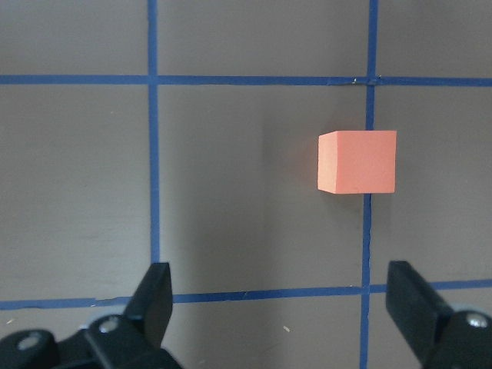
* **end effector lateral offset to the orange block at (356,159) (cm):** 8 to the right
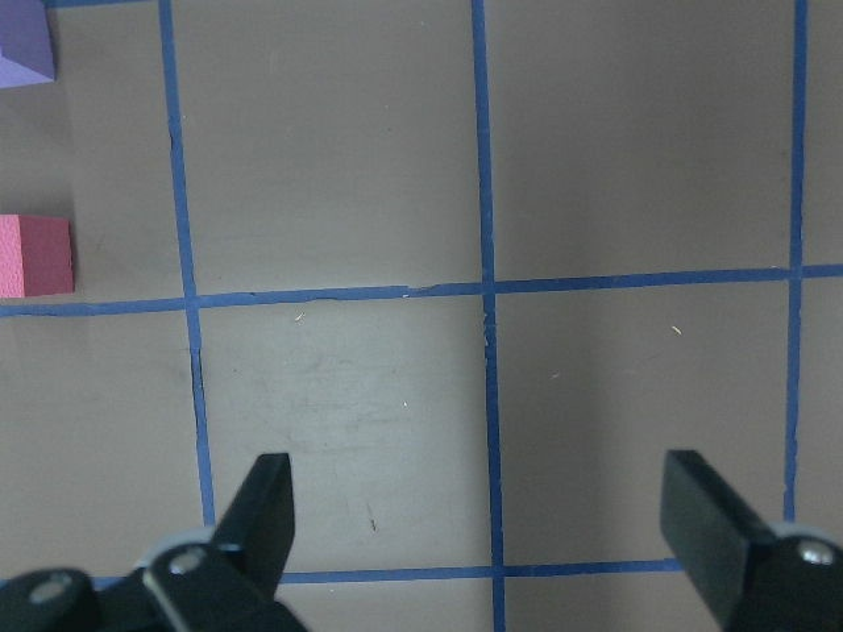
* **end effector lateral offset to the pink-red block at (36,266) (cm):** 31 to the left
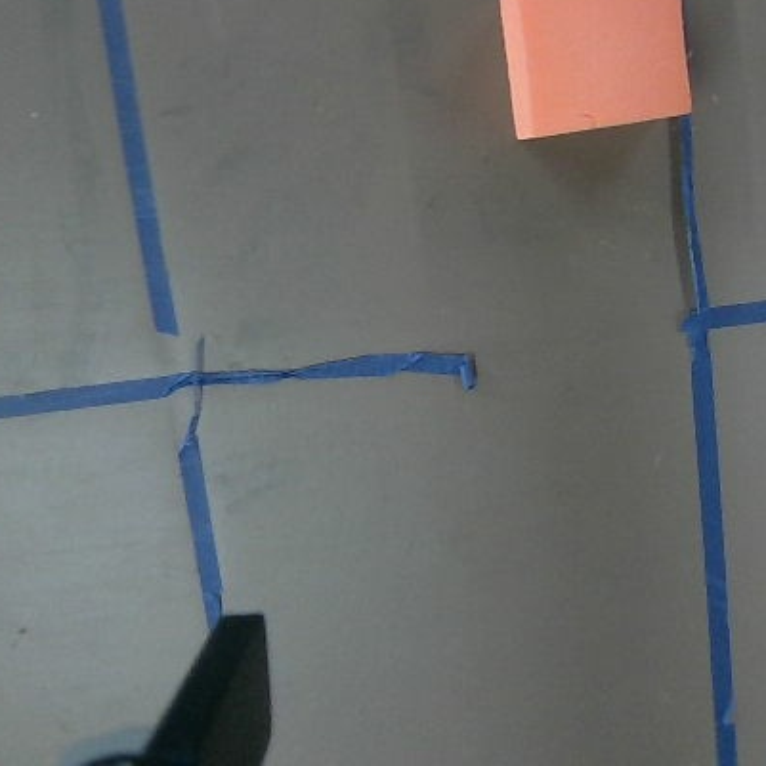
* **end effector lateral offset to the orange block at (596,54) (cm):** 3 to the right
